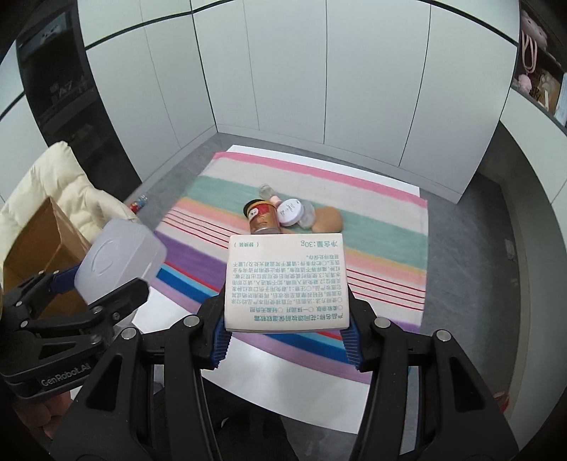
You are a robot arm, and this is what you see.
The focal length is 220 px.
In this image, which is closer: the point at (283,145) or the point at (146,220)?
point at (146,220)
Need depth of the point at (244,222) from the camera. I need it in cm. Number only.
43.6
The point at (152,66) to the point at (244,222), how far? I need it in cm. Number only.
121.8
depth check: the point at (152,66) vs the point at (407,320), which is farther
point at (152,66)
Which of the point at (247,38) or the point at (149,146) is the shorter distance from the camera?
point at (247,38)
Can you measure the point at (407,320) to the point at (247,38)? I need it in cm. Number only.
141.3
